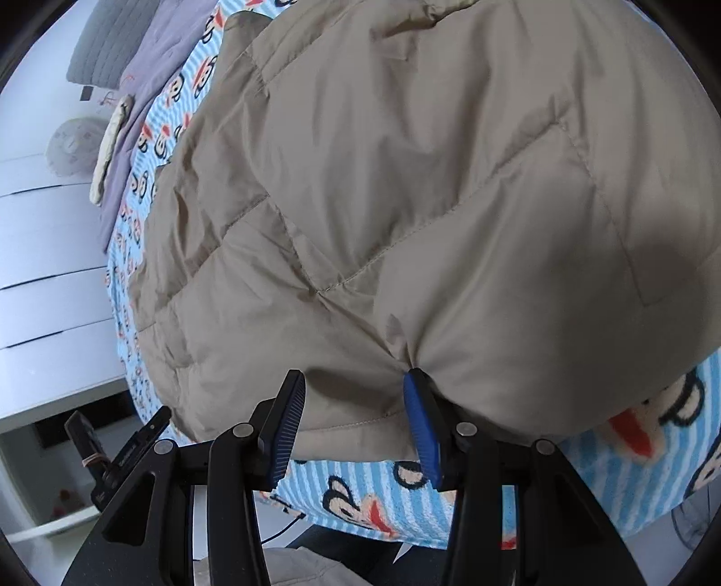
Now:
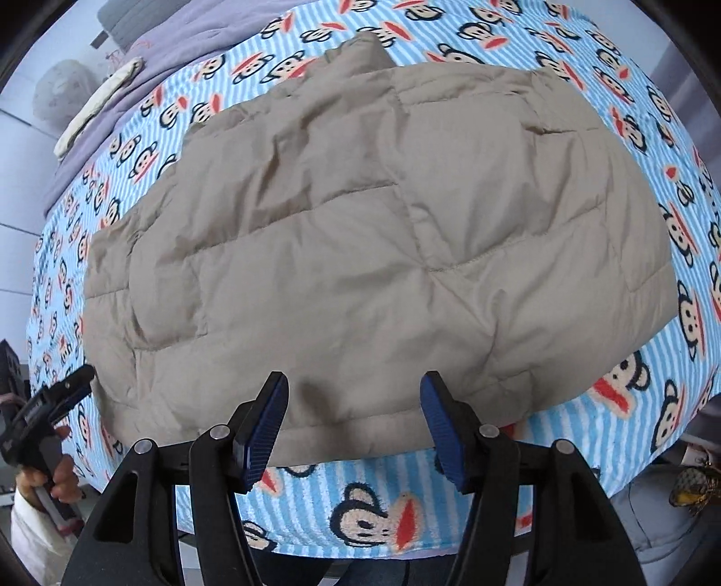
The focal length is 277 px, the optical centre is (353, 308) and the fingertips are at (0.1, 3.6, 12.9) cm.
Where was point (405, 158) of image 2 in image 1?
[259, 167]
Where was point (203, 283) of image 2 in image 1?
[181, 323]
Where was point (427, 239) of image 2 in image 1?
[305, 255]
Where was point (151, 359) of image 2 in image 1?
[184, 375]
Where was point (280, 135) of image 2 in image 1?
[177, 185]
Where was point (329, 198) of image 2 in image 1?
[224, 233]
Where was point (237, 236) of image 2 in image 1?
[187, 281]
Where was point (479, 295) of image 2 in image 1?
[381, 309]
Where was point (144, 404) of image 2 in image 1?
[188, 409]
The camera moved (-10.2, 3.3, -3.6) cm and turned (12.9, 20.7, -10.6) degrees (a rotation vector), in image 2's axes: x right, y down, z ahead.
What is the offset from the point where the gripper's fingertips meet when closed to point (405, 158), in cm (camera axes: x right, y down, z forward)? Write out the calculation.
Same point in image 1: (259, 167)
Lens distortion: large, but it mostly cancels out here
Corrected for the turn = (259, 167) rotated by (-12.9, -20.7, 10.6) degrees = (171, 195)
Shift in x = 171 − 405 = -234 px
Pixels from centre = 171 − 353 = -182 px
Depth = (focal length × move right − pixels from centre × move ahead) / shift = (277 × (-10.2) − (-182) × (-3.6)) / (-234) = (-2825.4 − 655.2) / (-234) = -3480.6 / (-234) = 14.9 cm
Right of the camera ≈ 3.2 cm
Down from the camera ≈ -9.1 cm
Offset = (right, down, depth) − fingertips = (3.2, -9.1, 14.9) − (0.1, 3.6, 12.9) = (3.1, -12.7, 2.0) cm
Is that point where the fingertips would close? no
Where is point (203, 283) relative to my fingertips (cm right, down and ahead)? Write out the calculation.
Same point in image 1: (181, 323)
Lens distortion: too large to triangulate
Depth by eye ≈ 16.4 cm
Right of the camera ≈ -9.9 cm
Down from the camera ≈ -1.6 cm
Offset = (right, down, depth) − fingertips = (-9.9, -1.6, 16.4) − (0.1, 3.6, 12.9) = (-10.0, -5.2, 3.5) cm
Is that point where the fingertips would close? no
